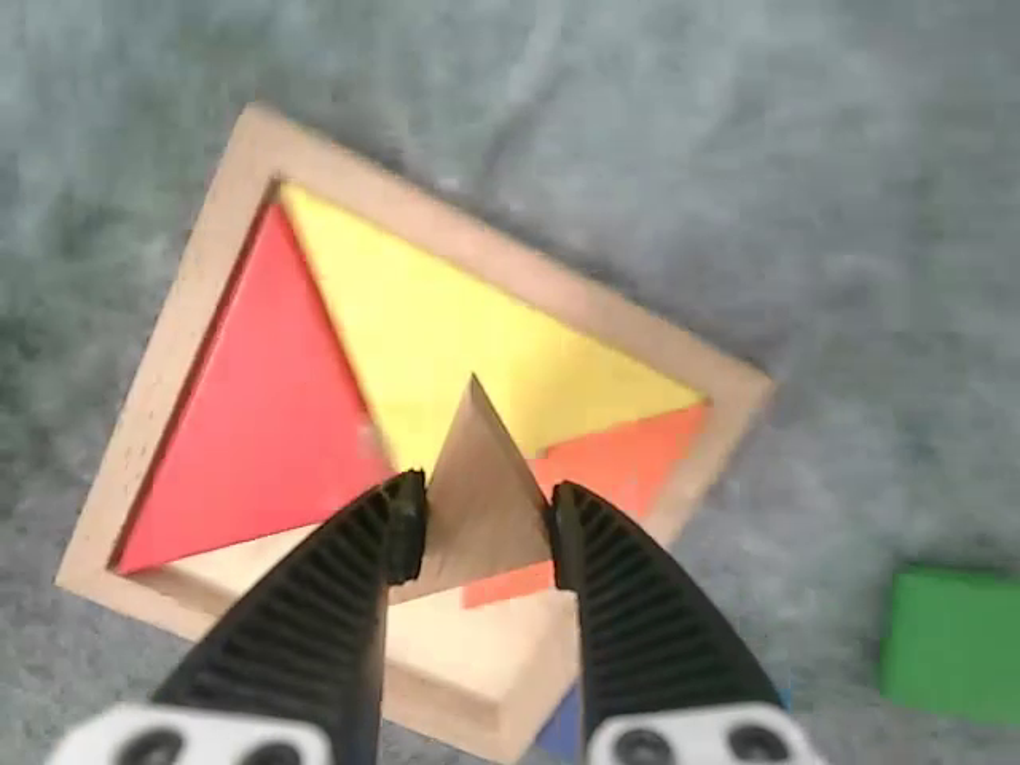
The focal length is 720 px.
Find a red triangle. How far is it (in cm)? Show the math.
Location: (271, 447)
Edge pixels: (191, 386), (389, 468)
Span in the image = √((389 − 191)² + (468 − 386)²) = 214 px
True span ≈ 4.7 cm
Depth = focal length × true span ÷ span in the image = 720 × 4.7 ÷ 214 = 15.8 cm
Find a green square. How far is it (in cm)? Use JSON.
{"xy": [950, 652], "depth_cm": 17.9}
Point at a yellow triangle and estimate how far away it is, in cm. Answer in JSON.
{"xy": [419, 322], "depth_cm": 15.3}
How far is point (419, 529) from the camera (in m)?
0.112
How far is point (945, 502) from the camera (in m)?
0.176
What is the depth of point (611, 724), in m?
0.077
